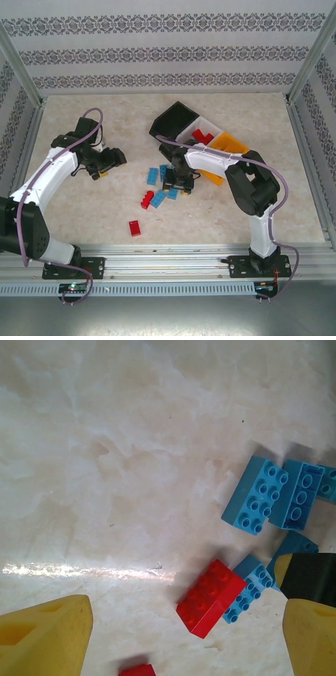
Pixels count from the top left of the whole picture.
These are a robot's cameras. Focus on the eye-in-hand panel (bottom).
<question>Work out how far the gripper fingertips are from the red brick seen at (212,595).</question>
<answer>15.3 centimetres, roughly.</answer>
